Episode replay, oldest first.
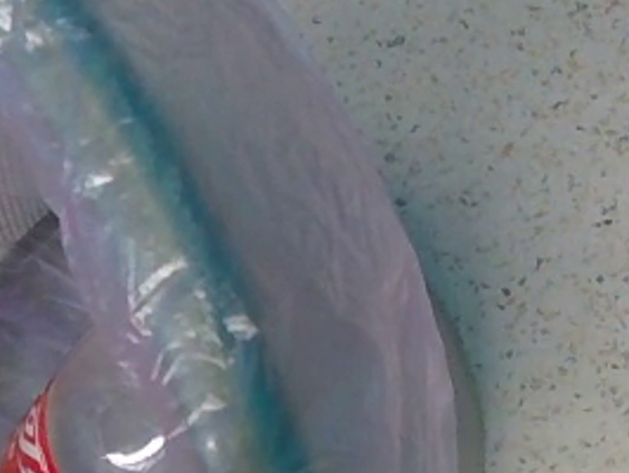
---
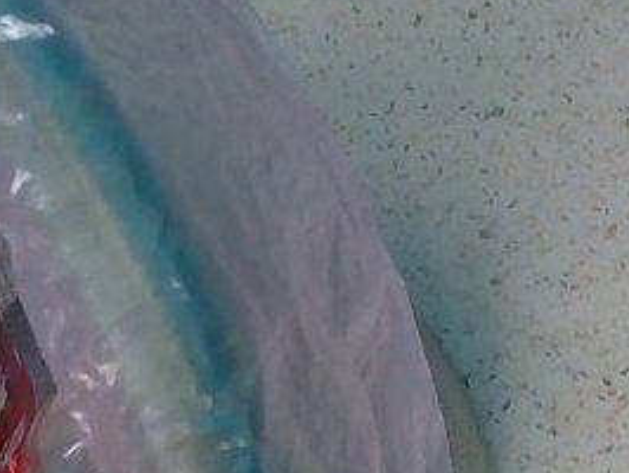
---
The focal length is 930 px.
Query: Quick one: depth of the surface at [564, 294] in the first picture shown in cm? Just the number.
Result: 32.7
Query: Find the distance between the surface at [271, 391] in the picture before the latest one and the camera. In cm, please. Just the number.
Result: 6.6
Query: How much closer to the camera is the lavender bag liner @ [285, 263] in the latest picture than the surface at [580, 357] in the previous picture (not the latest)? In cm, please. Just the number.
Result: 24.8
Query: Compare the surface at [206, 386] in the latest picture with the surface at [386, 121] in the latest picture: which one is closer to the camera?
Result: surface at [206, 386] in the latest picture
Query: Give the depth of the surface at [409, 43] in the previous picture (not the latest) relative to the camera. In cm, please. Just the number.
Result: 34.9
